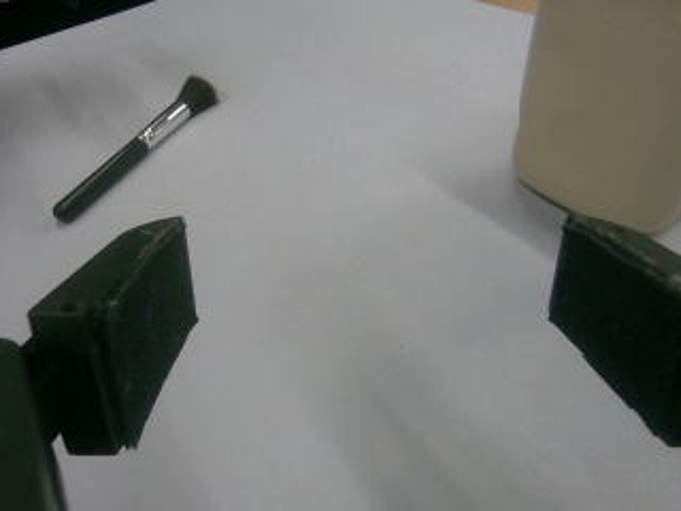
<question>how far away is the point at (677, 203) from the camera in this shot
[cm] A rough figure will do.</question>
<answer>19</answer>
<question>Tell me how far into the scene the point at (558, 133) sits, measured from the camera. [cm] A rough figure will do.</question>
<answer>20</answer>
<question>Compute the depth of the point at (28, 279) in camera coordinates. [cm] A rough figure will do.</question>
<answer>24</answer>
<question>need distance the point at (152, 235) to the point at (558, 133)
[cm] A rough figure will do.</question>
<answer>18</answer>
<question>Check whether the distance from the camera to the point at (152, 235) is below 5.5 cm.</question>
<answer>Nope.</answer>
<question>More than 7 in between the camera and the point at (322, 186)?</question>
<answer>Yep.</answer>
